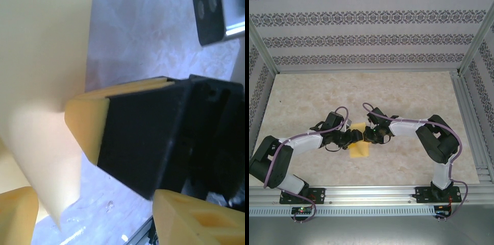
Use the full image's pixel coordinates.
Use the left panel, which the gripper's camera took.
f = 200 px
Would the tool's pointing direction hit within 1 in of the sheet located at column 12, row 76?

No

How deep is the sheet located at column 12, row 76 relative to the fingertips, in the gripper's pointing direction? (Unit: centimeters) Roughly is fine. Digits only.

3

